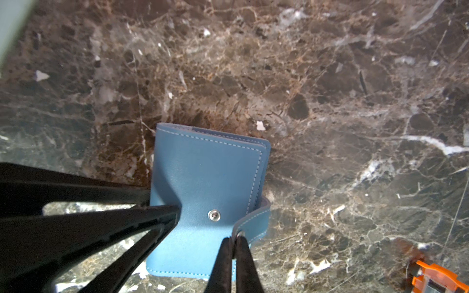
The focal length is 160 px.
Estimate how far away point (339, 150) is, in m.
0.129
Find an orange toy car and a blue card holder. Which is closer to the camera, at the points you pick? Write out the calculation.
Orange toy car: at (425, 278), depth ≈ 14.5 cm
Blue card holder: at (210, 166), depth ≈ 10.7 cm
Compare the depths: 10.7 < 14.5
Closer: blue card holder
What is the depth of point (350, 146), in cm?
12.9
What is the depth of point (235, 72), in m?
0.113
